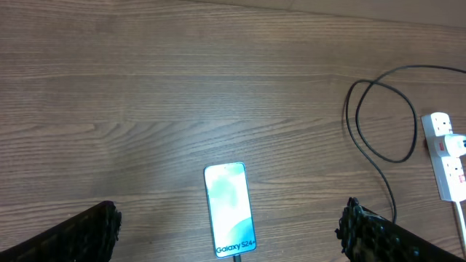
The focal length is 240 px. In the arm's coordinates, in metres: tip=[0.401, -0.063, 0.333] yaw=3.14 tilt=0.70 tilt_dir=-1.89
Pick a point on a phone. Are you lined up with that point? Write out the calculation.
Phone: pixel (231, 224)
Where the gripper would land if it went straight down: (183, 188)
Error right in the image ≈ 0.086 m
Error up in the image ≈ -0.061 m
Image right, in the arm's axes = (cos(yaw), sin(yaw)) = (cos(3.14), sin(3.14)) = (-1.000, 0.002)
Image up, in the arm's axes = (-sin(yaw), cos(yaw)) = (-0.002, -1.000)
Move = error right × image right + error up × image up = 0.086 × (-1.000, 0.002) + (-0.061) × (-0.002, -1.000) = (-0.086, 0.061) m
Target = tip + move = (0.401, -0.063) + (-0.086, 0.061) = (0.315, -0.002) m
Distance to move = √((-0.086)² + 0.061²) = 0.105 m
Lined up (within 0.02 m)? 0.105 ≥ 0.02, so no
